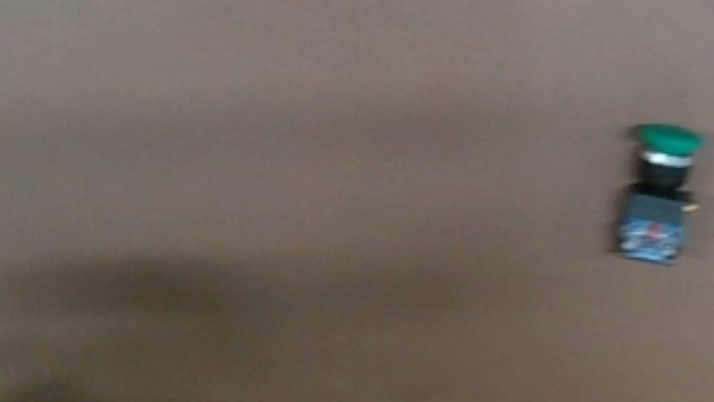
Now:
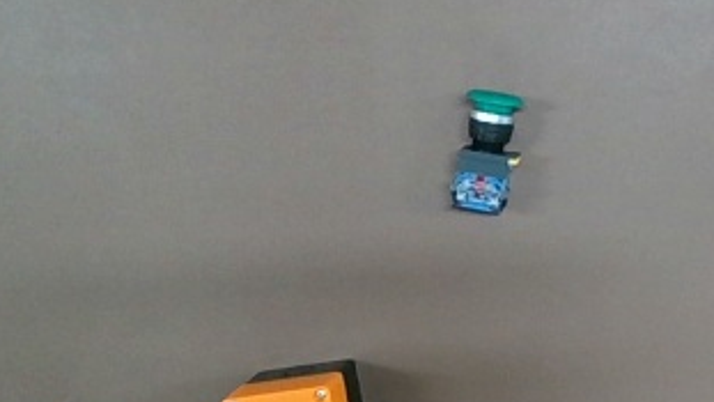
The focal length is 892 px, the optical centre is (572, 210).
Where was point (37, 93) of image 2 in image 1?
[146, 119]
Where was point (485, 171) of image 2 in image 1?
[659, 218]
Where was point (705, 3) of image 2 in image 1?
out of view
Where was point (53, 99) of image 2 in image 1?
[165, 127]
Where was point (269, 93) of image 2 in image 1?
[411, 122]
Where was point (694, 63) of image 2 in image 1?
out of view
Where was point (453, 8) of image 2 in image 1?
[623, 29]
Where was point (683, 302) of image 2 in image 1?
out of view
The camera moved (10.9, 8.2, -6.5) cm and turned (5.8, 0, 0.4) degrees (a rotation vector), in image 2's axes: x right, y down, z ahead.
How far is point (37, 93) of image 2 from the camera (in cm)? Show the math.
Match in image 1: (146, 119)
Lens distortion: small
With the camera's turn undone = (146, 119) rotated by (-5.8, 0, -0.4) degrees = (148, 213)
Shift in y = 213 - 93 = 120 px
Pixels from centre = 213 - 210 = 3 px
Depth = (focal length * move down - pixels from centre * move ahead) / shift = (892 * 8.2 - 3 * (-6.5)) / 120 = (7314.4 - (-19.5)) / 120 = 7333.9 / 120 = 61.1 cm
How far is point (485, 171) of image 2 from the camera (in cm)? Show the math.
Match in image 1: (659, 218)
Lens distortion: small
With the camera's turn undone = (659, 218) rotated by (-5.8, 0, -0.4) degrees = (660, 308)
Shift in x = 660 - 485 = 175 px
Pixels from centre = 660 - 572 = 88 px
Depth = (focal length * move right - pixels from centre * move ahead) / shift = (892 * 10.9 - 88 * (-6.5)) / 175 = (9722.8 - (-572)) / 175 = 10294.8 / 175 = 58.8 cm
